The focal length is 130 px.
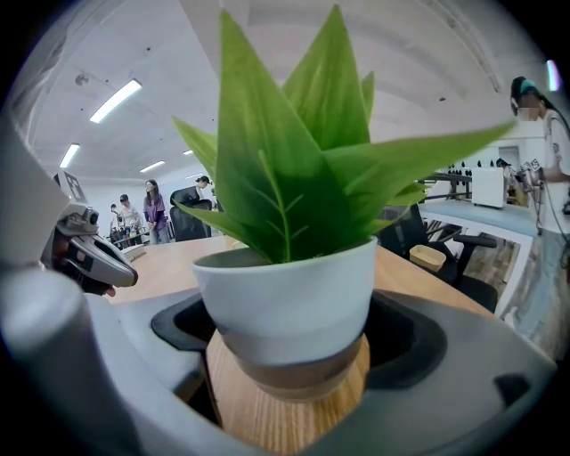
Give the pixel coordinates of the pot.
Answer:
[285,302]

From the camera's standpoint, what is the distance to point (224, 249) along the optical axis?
1.444 ft

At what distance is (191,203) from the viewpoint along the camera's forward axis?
3.992ft

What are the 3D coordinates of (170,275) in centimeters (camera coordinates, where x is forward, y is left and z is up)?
(27.8, 32.1, -13.5)

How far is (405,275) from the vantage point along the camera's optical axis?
180 mm

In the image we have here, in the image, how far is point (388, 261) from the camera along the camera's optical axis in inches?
9.23

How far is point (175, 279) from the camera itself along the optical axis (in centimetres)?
26.2

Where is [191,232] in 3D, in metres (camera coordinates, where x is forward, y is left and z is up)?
(1.231, 1.031, -0.079)

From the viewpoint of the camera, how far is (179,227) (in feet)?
3.94

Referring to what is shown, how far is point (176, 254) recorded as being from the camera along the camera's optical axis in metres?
0.44

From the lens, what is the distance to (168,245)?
585 mm
